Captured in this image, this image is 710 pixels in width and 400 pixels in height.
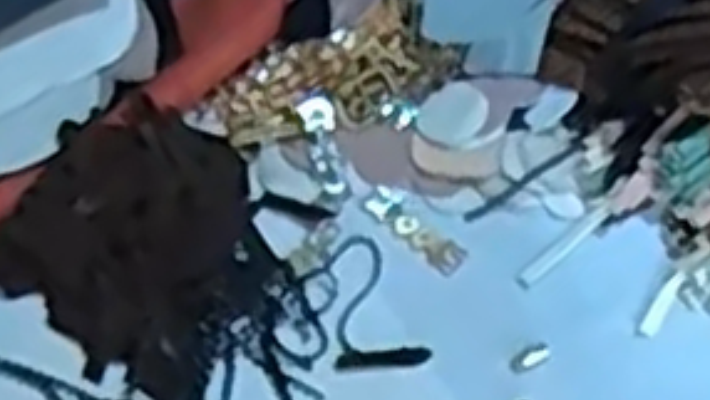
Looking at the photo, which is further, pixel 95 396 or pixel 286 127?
pixel 286 127

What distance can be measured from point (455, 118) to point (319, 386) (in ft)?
0.507

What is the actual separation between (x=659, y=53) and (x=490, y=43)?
0.097m

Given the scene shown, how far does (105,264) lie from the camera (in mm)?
712

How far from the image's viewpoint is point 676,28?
27.59 inches

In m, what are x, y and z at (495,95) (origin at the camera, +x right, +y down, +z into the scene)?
(0.070, -0.052, 0.749)

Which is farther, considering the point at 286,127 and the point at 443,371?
the point at 286,127

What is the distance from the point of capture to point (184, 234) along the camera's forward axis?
71.3 cm

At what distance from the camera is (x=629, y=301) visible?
0.706 meters

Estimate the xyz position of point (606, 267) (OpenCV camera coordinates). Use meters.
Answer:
(0.120, 0.032, 0.716)

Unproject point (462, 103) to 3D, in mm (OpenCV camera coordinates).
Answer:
(54, -48, 751)

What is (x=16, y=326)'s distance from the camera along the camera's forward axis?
0.709 metres

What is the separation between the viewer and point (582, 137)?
2.426ft

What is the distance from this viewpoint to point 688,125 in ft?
2.343

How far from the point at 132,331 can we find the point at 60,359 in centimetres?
3.6

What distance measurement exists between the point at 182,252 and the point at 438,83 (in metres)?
0.155

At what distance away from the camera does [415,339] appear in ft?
2.306

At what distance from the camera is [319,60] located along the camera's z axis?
763 millimetres

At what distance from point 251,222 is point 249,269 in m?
0.025

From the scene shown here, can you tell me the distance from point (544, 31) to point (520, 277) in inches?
5.02
